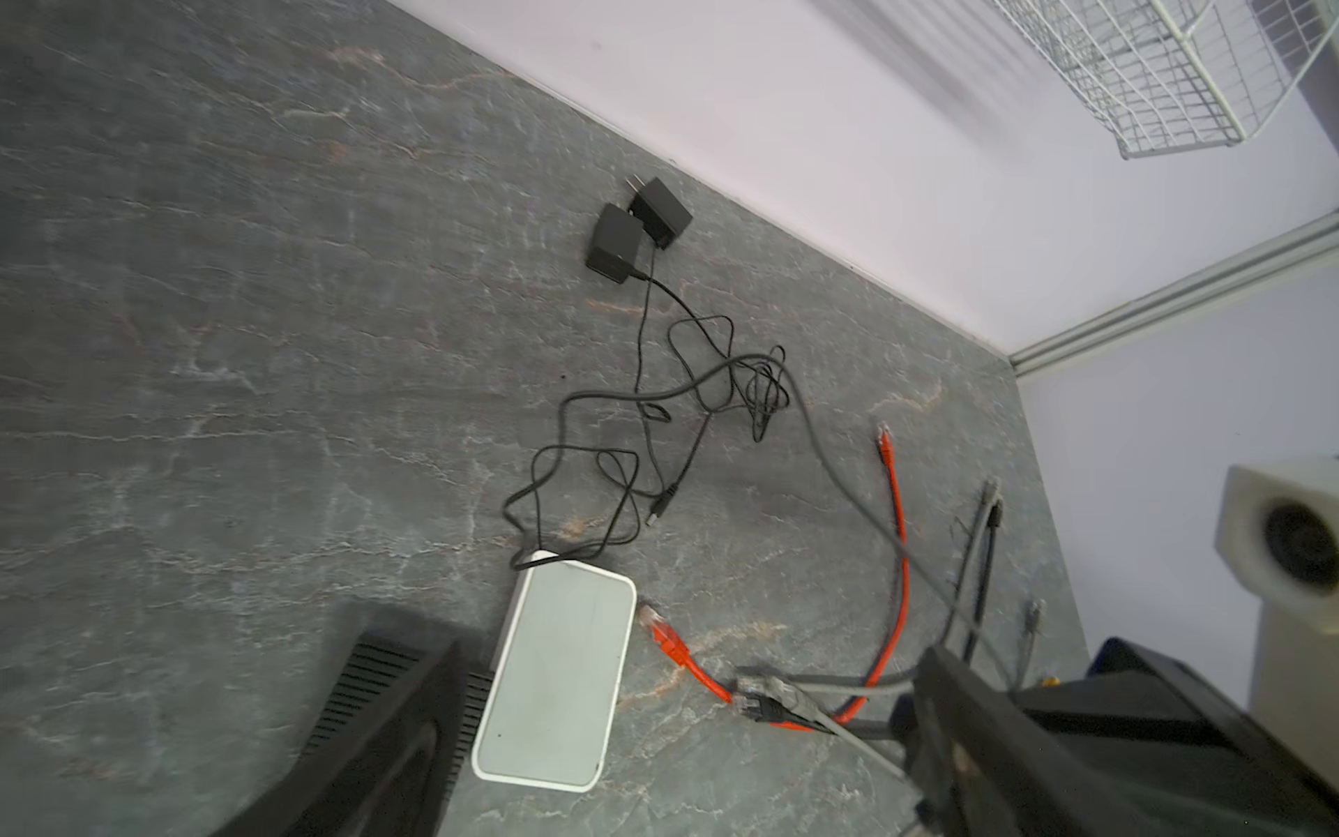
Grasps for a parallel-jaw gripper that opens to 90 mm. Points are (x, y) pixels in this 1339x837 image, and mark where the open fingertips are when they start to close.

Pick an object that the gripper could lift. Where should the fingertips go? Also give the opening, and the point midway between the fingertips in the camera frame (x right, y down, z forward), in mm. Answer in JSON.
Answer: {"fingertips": [[577, 232], [640, 264]], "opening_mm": 58, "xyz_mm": [-58, -128, 400]}

